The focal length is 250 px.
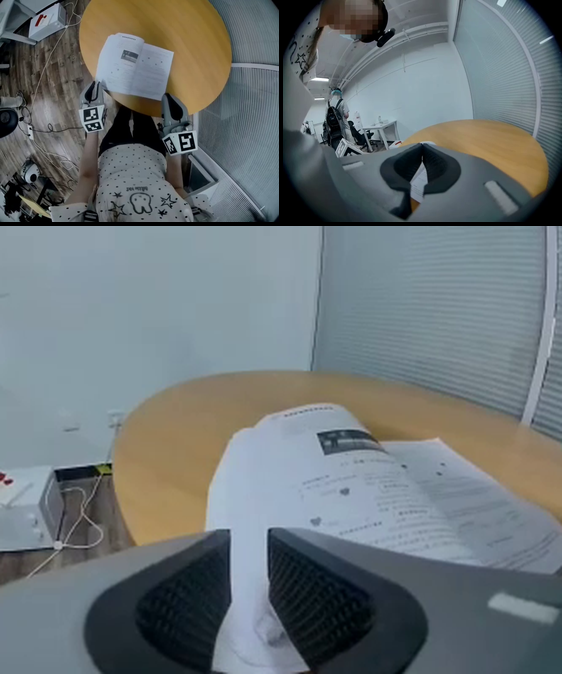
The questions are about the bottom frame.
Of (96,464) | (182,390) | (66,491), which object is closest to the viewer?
(182,390)

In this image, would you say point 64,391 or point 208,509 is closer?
point 208,509

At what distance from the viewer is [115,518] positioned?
1123mm

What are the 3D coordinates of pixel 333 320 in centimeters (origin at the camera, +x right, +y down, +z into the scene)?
(29.5, -68.1, 125.0)

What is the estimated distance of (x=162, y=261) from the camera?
1.023 metres

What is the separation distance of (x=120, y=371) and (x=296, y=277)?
3.932 ft

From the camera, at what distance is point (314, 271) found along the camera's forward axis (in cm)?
123.7

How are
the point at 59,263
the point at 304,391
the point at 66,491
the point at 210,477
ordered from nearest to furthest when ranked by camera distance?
the point at 210,477, the point at 304,391, the point at 59,263, the point at 66,491

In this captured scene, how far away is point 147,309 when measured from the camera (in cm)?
110.2

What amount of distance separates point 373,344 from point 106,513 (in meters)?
1.560

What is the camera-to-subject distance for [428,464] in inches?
12.86

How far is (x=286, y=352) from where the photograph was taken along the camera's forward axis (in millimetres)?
1622

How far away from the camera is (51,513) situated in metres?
0.885

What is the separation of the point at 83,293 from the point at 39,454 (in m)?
0.951

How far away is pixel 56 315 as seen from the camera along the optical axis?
0.861 meters

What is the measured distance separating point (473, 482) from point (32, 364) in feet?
5.513

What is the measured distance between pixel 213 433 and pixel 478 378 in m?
0.918

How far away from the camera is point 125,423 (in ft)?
1.184

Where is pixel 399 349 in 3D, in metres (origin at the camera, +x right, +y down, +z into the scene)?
(0.515, -0.412, 0.999)

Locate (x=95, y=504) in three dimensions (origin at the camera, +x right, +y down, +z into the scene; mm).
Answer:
(-980, 330, 1165)

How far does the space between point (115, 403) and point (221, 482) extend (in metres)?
1.344

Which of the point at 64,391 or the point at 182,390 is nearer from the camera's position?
the point at 182,390

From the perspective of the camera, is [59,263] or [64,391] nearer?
[59,263]
